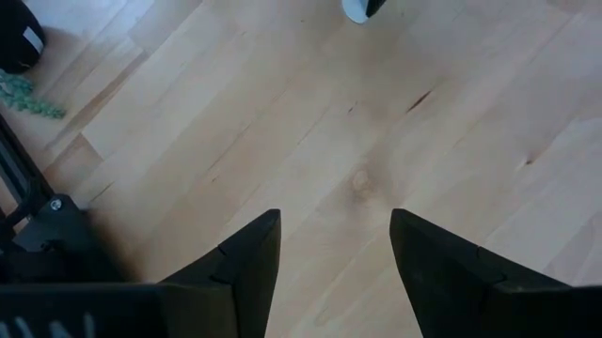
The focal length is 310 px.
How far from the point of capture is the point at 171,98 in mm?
296

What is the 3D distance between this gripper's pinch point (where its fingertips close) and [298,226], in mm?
134

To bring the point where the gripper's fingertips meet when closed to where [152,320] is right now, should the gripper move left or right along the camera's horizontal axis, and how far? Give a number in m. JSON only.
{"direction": "left", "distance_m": 0.028}

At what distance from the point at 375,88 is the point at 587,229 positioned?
0.572 feet

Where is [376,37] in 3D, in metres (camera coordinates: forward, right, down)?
(0.261, 0.063, -0.117)

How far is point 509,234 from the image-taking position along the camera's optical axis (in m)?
0.207

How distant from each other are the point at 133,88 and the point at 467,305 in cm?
34.3

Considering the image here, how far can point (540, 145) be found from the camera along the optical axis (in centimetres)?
21.5

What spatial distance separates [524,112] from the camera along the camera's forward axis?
0.222 meters

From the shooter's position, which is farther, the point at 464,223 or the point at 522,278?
the point at 464,223

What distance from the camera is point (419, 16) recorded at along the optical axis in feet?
0.843

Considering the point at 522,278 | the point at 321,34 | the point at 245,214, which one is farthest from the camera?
the point at 321,34

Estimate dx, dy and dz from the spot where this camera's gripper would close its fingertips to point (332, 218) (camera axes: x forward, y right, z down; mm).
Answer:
(127, 12, 17)

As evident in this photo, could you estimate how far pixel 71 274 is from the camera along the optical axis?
244 mm

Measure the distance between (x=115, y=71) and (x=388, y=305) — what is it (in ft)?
1.135

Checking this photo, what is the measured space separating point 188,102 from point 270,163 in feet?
0.349

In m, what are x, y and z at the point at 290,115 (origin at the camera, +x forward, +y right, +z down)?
(0.264, -0.012, -0.049)

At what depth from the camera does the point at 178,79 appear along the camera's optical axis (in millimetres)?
299

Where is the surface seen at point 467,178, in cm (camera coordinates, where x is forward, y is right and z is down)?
(22.1, 12.0, 0.5)

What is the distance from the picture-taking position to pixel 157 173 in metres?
0.281

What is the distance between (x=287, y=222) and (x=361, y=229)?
0.192ft

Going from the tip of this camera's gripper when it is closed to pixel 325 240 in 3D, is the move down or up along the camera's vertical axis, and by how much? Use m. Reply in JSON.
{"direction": "down", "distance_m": 0.034}

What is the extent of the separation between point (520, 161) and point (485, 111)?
4.4 centimetres

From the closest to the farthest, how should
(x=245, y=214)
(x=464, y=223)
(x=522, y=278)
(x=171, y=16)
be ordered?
(x=522, y=278) → (x=464, y=223) → (x=245, y=214) → (x=171, y=16)

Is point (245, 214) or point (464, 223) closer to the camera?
point (464, 223)

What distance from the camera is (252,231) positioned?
0.275 ft

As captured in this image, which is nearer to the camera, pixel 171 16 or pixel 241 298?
pixel 241 298
